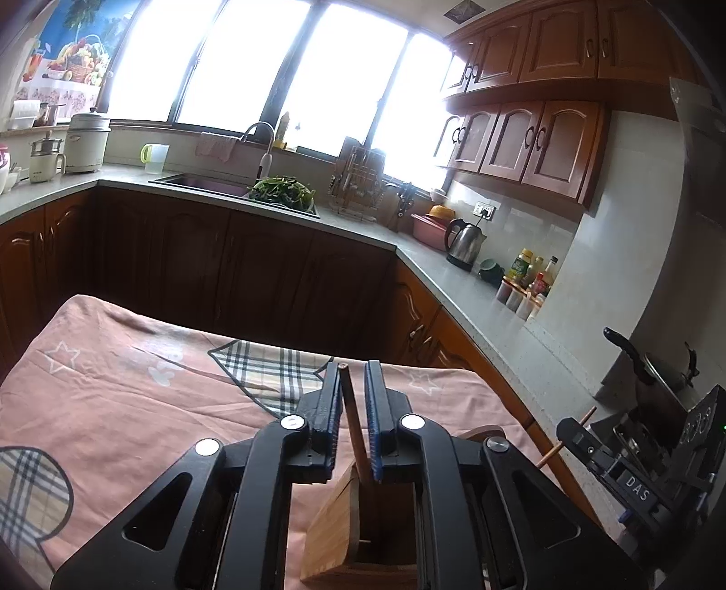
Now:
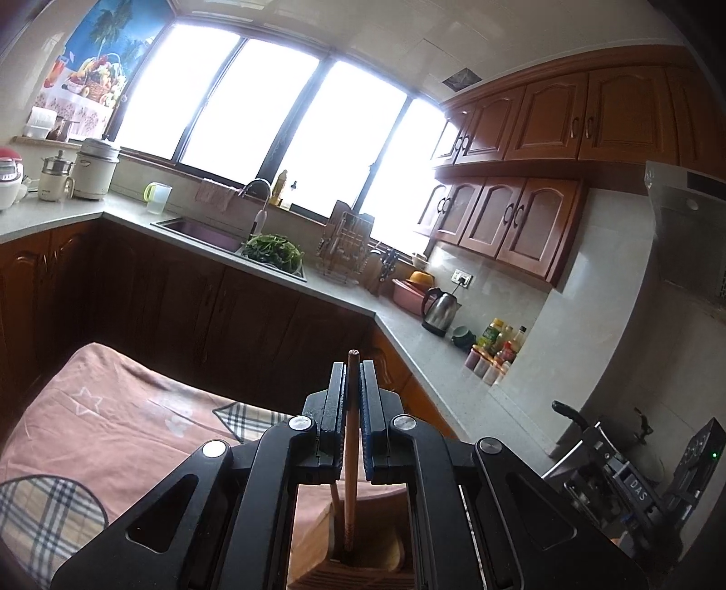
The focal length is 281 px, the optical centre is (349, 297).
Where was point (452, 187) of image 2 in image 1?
[465, 117]
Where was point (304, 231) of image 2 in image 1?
[313, 170]
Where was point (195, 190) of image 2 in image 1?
[194, 145]
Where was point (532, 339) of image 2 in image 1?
[567, 268]
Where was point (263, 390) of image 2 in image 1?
[283, 340]
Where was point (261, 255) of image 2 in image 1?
[269, 197]
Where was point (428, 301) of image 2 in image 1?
[451, 234]
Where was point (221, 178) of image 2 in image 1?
[220, 130]
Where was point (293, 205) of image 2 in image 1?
[299, 147]
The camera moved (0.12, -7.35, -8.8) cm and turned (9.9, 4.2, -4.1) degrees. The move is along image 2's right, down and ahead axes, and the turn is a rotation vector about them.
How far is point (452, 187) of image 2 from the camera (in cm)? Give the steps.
Same point in image 1: (465, 117)
Lens distortion: too large to triangulate
Estimated depth ~ 154.6 cm
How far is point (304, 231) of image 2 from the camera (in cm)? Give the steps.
Same point in image 1: (313, 170)
Lens distortion: too large to triangulate
Estimated depth ~ 166.9 cm
